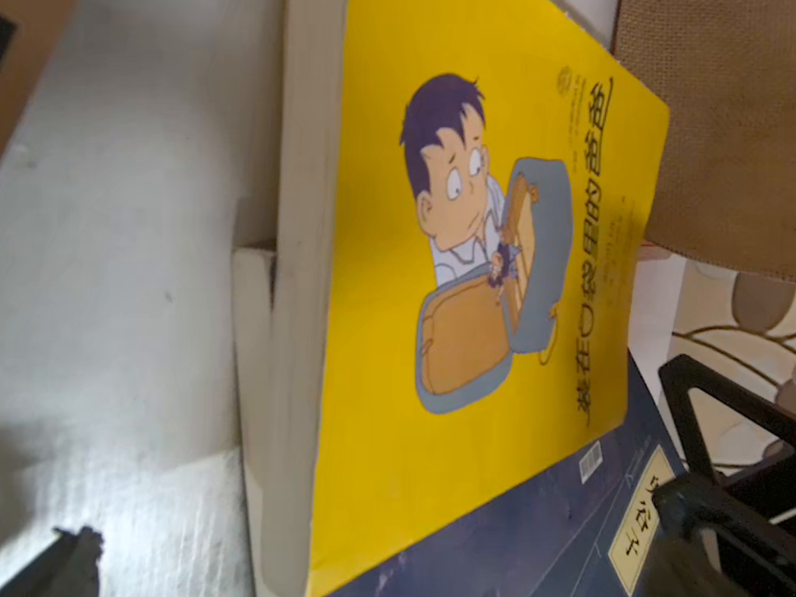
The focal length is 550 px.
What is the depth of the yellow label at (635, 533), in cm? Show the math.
True span ≈ 8.4 cm
Edge pixels: (619, 578), (665, 456)
Span in the image = √((665 - 619)² + (578 - 456)²) = 130 px
Depth = focal length × true span / span in the image = 550 × 8.4 / 130 = 35.5 cm
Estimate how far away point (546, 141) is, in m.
0.183
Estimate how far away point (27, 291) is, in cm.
9.4
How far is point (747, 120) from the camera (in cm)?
27.7
